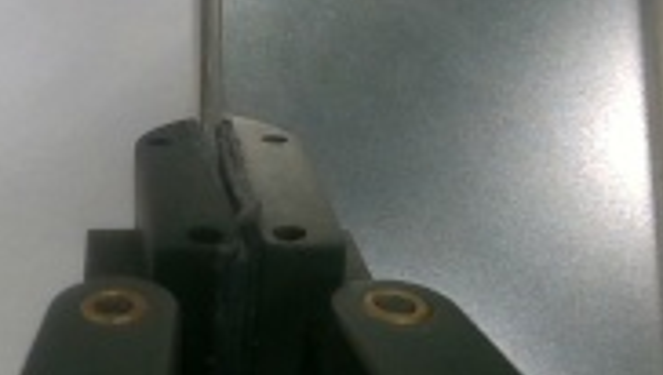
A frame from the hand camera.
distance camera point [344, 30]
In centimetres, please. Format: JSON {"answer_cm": 15.2}
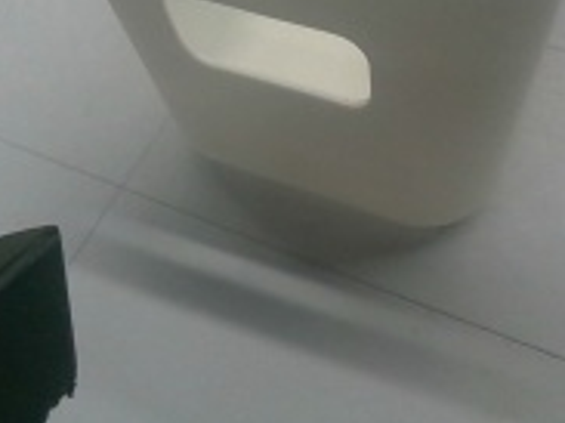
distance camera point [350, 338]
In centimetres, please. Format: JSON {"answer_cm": 16.6}
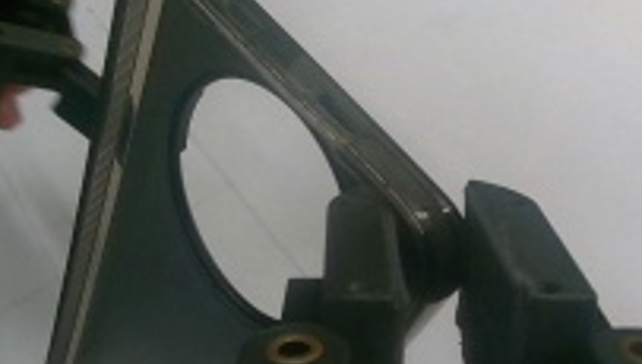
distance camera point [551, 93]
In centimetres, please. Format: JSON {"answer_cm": 37.3}
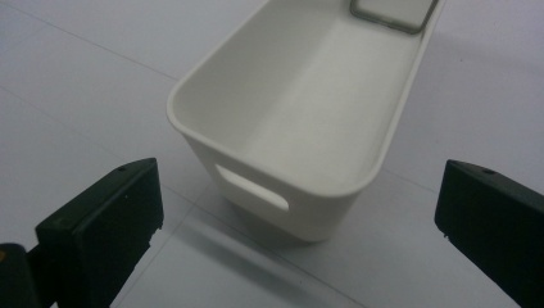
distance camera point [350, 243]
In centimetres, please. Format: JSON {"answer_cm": 18.6}
